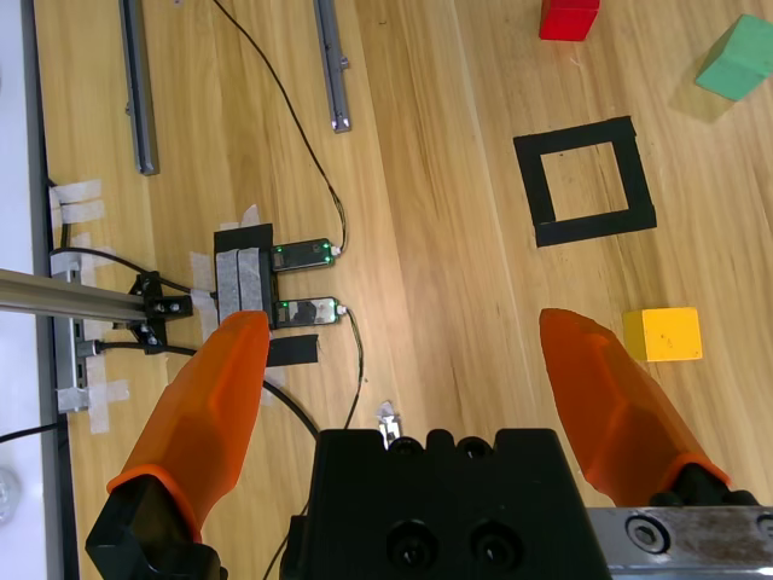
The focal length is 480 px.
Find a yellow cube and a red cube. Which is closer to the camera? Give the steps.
Yellow cube: at (658, 332), depth ~ 35.4 cm
Red cube: at (568, 18), depth ~ 40.3 cm
Comparison: 35.4 < 40.3
Closer: yellow cube
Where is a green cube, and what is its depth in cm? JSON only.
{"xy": [739, 63], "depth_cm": 37.0}
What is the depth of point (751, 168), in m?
0.398
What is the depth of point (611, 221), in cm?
40.4
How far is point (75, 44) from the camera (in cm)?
47.4
